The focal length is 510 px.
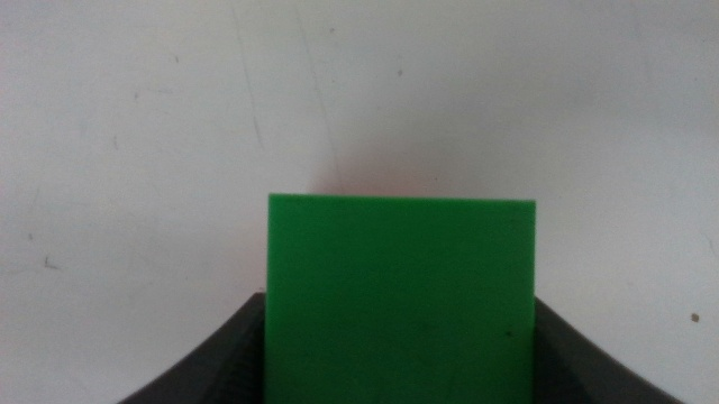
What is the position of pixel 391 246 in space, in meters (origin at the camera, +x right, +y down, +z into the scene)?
(0.007, 0.008, 0.091)

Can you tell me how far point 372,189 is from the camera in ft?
0.614

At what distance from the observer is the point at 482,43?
0.193m

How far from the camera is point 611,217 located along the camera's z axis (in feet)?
0.639

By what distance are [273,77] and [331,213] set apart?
4.27 inches

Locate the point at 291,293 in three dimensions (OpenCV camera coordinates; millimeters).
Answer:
(-11, 16, 92)

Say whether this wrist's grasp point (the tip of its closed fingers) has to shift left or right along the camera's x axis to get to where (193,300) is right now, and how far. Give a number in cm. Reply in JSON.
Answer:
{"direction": "left", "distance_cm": 6.3}

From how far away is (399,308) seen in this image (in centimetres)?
9.1

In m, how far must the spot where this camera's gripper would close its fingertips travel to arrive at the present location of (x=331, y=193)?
0.078

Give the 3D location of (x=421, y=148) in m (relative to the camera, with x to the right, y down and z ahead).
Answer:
(0.026, -0.021, 0.189)

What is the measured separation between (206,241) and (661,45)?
0.623ft

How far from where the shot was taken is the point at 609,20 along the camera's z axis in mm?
198

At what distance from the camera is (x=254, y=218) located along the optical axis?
0.600 feet

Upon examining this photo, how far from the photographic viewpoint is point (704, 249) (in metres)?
0.198

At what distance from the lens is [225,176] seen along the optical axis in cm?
18.2

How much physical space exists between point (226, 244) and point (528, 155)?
11.7 cm

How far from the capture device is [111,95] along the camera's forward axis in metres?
0.179

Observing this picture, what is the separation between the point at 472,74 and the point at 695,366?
0.466 ft

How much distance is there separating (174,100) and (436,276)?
0.129 m

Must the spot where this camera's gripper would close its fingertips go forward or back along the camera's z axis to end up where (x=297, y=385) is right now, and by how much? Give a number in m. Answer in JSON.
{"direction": "back", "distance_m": 0.027}

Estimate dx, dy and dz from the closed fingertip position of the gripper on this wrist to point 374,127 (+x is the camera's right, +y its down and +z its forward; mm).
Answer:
(1, -61, 69)

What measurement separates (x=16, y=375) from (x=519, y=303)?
0.171 m
